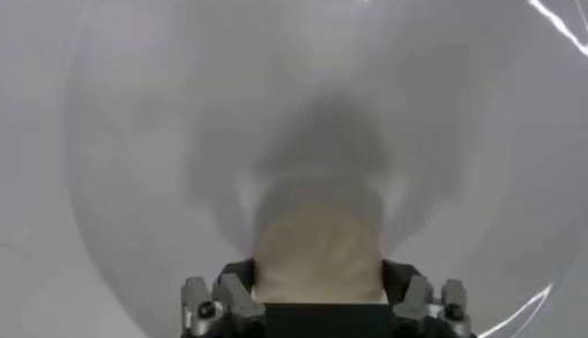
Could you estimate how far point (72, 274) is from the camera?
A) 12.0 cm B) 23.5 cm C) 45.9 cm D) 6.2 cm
B) 23.5 cm
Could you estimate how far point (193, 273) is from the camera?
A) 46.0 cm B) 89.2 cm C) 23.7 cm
C) 23.7 cm
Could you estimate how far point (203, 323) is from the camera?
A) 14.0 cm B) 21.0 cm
A) 14.0 cm
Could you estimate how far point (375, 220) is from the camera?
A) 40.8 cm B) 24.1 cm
B) 24.1 cm
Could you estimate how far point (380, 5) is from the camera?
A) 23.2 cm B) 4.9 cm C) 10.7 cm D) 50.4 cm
A) 23.2 cm
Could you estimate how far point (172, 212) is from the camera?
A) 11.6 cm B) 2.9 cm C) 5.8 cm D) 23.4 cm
D) 23.4 cm
